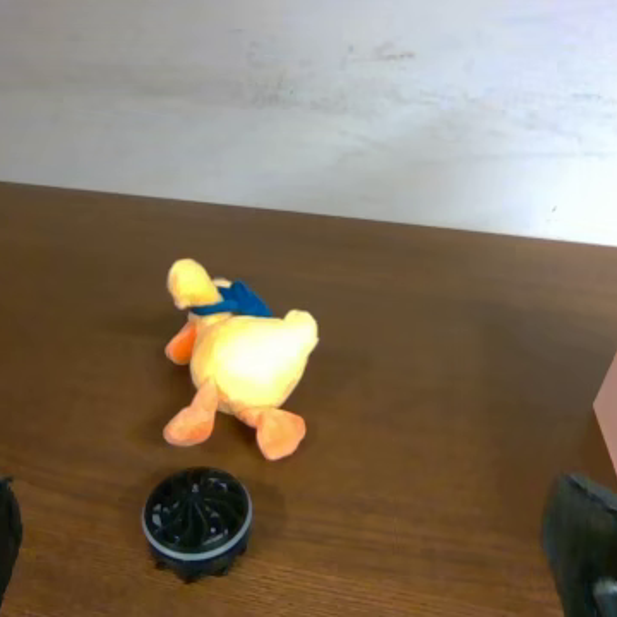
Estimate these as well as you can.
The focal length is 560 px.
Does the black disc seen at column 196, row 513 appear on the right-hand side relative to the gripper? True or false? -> False
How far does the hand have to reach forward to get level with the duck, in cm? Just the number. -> 20.5
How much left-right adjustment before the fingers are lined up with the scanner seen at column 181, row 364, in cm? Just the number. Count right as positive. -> Not in frame
